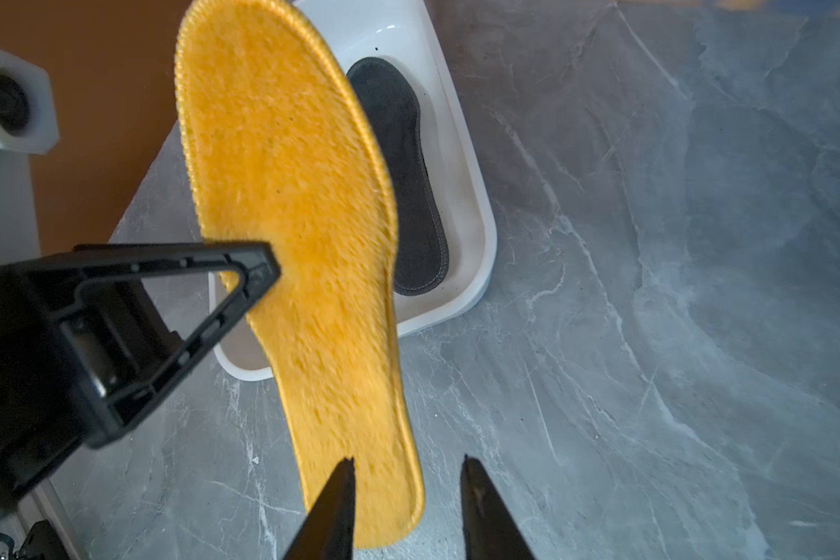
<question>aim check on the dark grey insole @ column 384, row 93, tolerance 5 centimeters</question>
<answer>No.</answer>
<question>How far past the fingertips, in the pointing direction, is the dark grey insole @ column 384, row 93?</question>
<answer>Around 35.0 centimeters.</answer>
